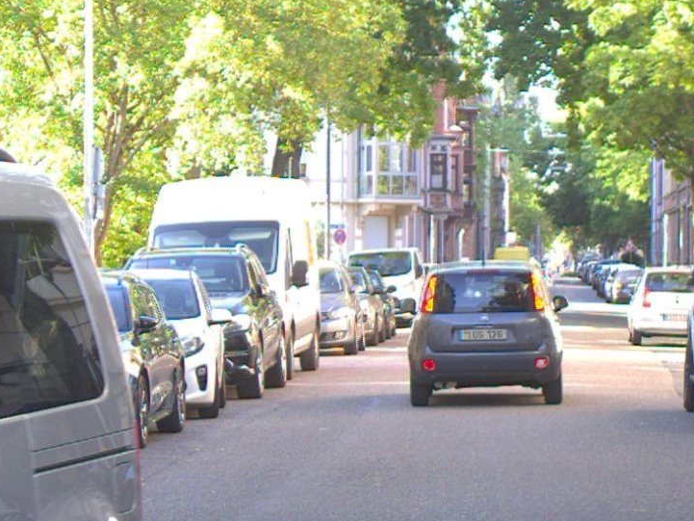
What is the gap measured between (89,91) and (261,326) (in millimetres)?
25409

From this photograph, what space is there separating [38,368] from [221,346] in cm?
2360

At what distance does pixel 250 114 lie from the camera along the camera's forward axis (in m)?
64.8

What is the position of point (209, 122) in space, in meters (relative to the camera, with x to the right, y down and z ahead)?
(-2.48, -2.47, 59.47)

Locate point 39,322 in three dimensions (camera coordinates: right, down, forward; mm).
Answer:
(-825, 164, 8846)

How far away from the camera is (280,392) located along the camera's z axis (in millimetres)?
37155

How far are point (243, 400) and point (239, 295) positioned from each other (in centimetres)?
272

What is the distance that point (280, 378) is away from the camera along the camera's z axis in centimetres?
3698

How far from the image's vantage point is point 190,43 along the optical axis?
192ft

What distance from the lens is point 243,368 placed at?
107ft

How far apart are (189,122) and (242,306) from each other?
26.3 m

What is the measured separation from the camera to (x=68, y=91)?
206ft

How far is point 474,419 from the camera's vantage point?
102 feet

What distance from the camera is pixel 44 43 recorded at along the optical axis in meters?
60.7

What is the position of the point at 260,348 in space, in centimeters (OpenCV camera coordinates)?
(-96, 97, 3669)

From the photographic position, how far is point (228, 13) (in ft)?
203
